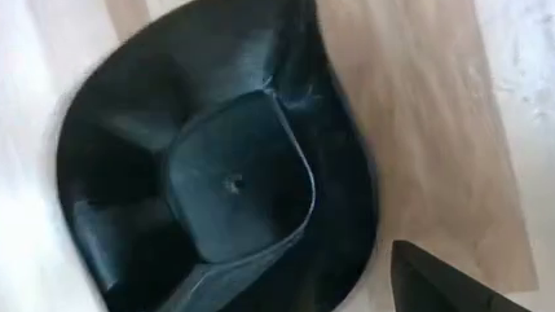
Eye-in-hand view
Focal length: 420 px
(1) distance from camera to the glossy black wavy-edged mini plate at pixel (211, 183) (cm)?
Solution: ~12.2 centimeters.
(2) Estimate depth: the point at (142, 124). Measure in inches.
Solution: ~5.0 inches.
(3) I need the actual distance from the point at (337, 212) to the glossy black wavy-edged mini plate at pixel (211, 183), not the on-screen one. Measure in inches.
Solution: ~1.4 inches.
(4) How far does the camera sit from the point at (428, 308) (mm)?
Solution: ~74 millimeters.
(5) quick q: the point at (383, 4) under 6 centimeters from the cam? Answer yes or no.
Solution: No.
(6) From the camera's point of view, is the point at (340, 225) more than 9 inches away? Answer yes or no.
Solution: No.
